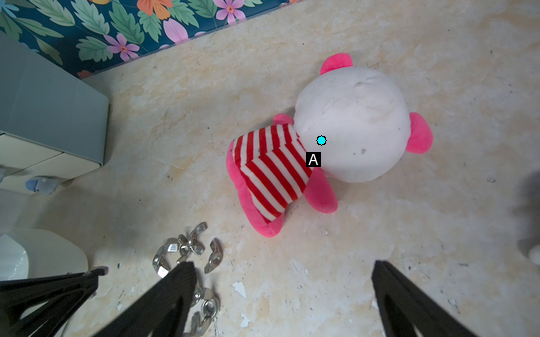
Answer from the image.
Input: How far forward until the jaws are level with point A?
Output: 97 mm
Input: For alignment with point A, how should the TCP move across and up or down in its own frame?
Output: right by 40 mm / up by 32 mm
